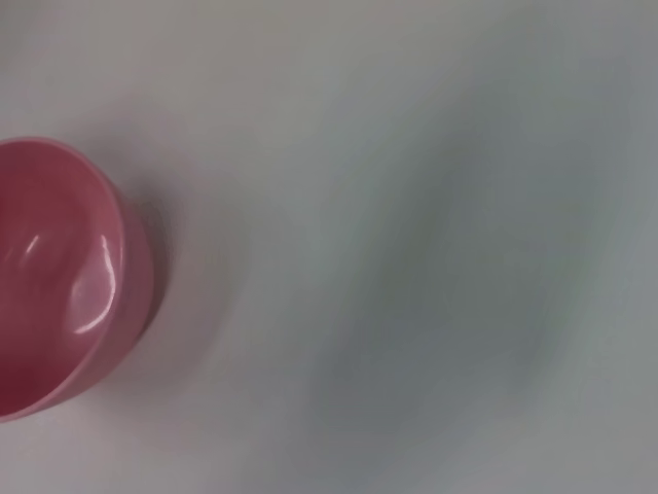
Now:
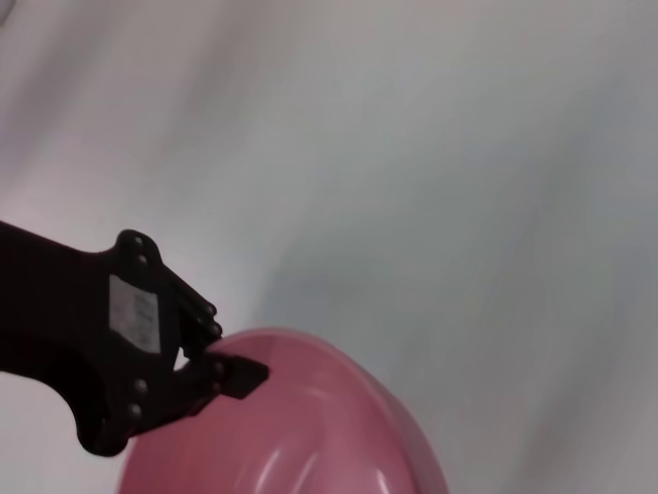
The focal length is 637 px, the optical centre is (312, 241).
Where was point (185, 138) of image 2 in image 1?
out of view
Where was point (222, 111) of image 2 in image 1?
out of view
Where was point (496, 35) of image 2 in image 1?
out of view
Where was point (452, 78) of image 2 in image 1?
out of view
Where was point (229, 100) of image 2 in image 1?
out of view
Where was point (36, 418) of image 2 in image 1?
out of view
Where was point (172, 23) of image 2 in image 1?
out of view
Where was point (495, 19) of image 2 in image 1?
out of view
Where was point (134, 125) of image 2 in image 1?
out of view
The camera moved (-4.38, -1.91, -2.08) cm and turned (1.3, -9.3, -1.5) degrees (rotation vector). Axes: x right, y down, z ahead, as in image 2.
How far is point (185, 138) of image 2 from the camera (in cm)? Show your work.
In image 1: out of view, so can't triangulate
Depth ≈ 17.3 cm
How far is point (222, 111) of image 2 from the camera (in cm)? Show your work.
In image 1: out of view, so can't triangulate
Depth ≈ 17.0 cm
